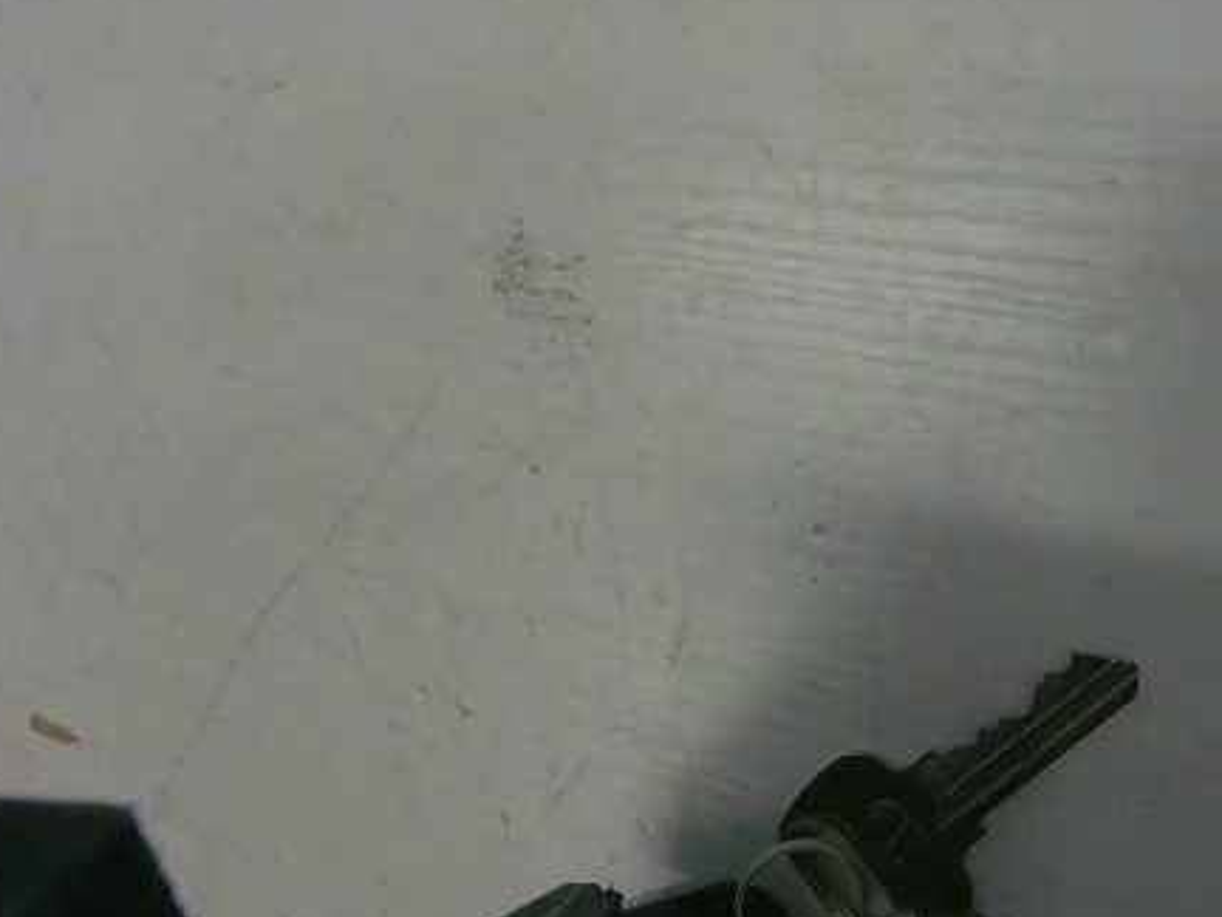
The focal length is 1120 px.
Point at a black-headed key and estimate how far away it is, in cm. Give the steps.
Location: (895, 833)
Edge pixels: (818, 891), (1138, 677)
Size in the image = √((1138 - 818)² + (891 - 677)²) = 385 px
Actual size ≈ 4.5 cm
Depth = focal length × actual size / size in the image = 1120 × 4.5 / 385 = 13.1 cm
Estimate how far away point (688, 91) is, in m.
0.14
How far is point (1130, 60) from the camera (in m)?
0.12
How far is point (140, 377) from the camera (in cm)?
17.9
